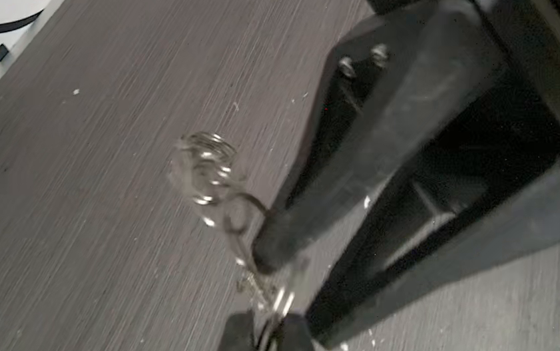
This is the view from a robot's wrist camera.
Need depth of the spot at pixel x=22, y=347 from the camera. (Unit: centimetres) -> Its depth is about 46.6 cm.
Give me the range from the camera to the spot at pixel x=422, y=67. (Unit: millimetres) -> It's 105 mm away.
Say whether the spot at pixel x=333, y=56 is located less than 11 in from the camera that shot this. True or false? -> true
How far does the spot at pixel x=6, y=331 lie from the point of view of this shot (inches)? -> Depth: 18.5 in.
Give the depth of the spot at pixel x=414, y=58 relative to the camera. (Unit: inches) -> Depth: 4.1 in.
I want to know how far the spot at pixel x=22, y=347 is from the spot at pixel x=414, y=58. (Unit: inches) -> Estimated: 19.5 in.
